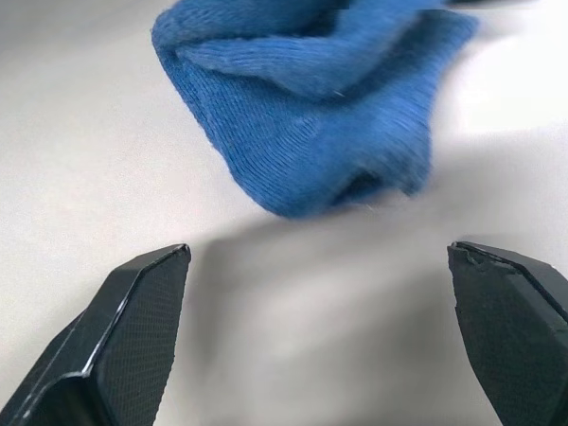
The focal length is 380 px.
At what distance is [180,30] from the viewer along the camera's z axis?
0.100m

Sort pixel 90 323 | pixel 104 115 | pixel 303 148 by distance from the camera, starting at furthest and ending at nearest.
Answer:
pixel 104 115, pixel 303 148, pixel 90 323

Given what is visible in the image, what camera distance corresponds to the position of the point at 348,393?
0.310 ft

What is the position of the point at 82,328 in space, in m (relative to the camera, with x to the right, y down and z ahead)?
(-0.035, 0.020, 0.063)

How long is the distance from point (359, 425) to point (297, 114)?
0.275 feet

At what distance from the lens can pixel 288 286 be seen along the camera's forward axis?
0.108 m

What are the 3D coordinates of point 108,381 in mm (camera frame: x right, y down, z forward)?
(-29, 27, 60)

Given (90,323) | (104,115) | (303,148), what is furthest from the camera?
(104,115)

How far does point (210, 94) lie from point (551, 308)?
0.094 metres

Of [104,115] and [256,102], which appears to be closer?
[256,102]

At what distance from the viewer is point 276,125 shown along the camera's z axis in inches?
4.18

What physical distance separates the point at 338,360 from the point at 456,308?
1.30 inches

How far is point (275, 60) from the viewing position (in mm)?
96

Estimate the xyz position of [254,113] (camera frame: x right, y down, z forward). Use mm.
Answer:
(-9, -28, 107)

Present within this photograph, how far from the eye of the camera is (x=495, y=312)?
0.247 ft

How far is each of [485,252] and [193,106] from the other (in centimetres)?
8.7

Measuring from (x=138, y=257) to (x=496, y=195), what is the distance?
10.3 centimetres

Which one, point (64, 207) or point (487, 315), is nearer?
point (487, 315)

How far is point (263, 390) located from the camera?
98 mm

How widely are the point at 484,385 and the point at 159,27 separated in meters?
0.120

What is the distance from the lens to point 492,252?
8.4 centimetres

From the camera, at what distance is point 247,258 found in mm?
112

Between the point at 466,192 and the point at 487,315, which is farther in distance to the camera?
the point at 466,192
